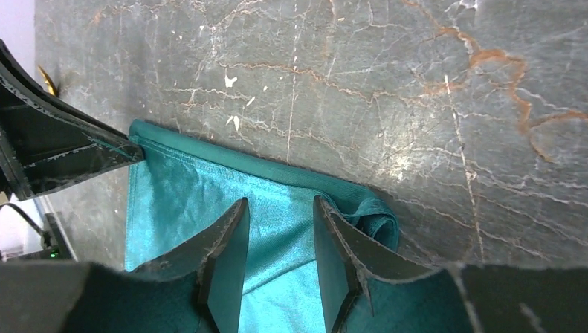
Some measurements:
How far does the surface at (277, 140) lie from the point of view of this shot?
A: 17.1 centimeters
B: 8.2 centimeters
A
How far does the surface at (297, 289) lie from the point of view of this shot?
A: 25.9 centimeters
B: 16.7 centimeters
B
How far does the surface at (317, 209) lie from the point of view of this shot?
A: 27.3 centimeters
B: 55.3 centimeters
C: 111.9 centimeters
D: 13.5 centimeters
D
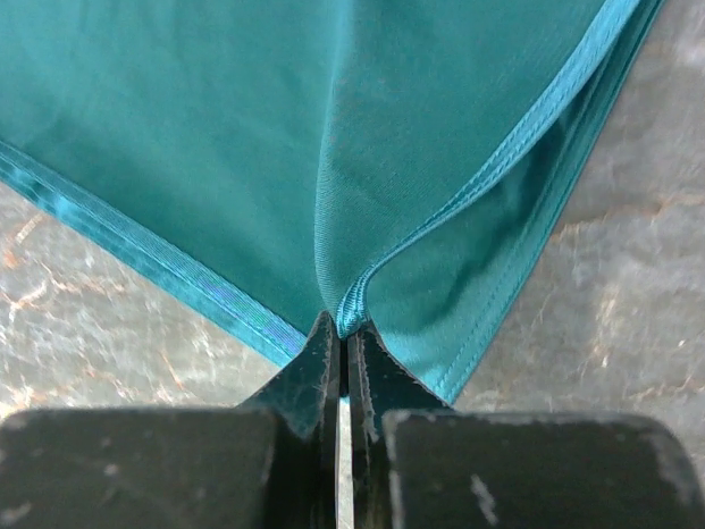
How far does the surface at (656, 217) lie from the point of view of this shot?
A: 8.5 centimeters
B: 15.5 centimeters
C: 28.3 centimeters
B
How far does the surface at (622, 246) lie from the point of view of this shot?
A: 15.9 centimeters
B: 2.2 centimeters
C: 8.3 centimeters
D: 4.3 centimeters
A
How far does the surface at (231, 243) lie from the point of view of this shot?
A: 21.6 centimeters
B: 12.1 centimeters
A
